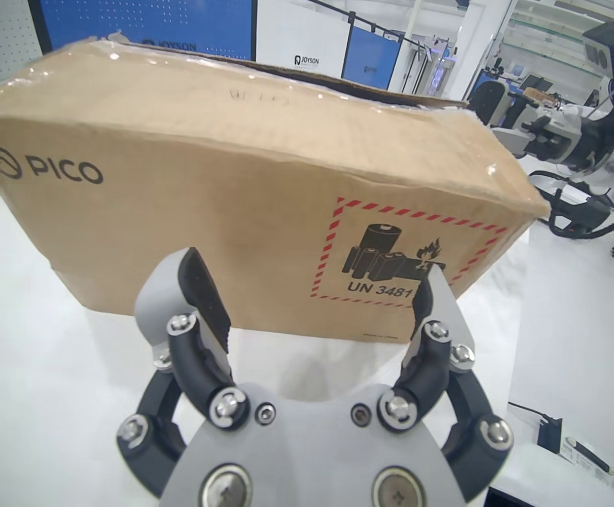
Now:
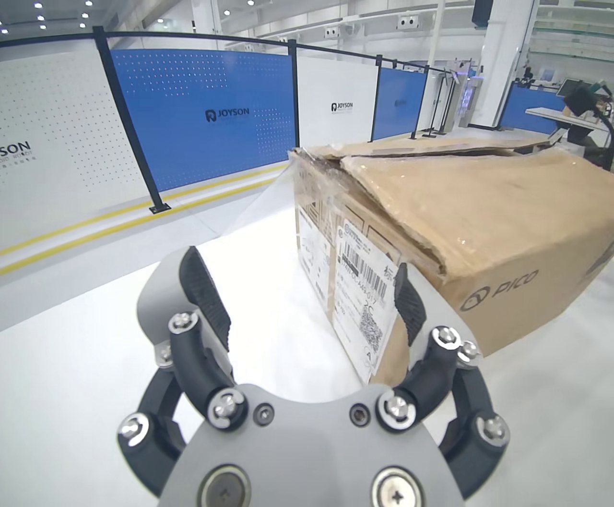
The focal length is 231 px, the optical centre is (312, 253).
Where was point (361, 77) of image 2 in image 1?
[331, 33]
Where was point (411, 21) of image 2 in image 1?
out of view
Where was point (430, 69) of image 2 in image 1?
[404, 39]
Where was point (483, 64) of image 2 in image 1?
[458, 45]
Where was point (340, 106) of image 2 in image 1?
[305, 60]
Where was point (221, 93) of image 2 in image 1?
[163, 20]
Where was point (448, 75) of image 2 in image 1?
[421, 50]
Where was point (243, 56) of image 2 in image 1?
out of view
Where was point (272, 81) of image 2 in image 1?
[227, 17]
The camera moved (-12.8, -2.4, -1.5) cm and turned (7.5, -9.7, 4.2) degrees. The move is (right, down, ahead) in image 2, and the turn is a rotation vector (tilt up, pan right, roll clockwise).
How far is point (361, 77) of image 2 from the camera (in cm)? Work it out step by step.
In image 1: (331, 33)
Lens distortion: too large to triangulate
Depth by eye ≈ 268.7 cm
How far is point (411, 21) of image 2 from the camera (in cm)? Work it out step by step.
In image 1: out of view, so can't triangulate
Depth by eye ≈ 496.6 cm
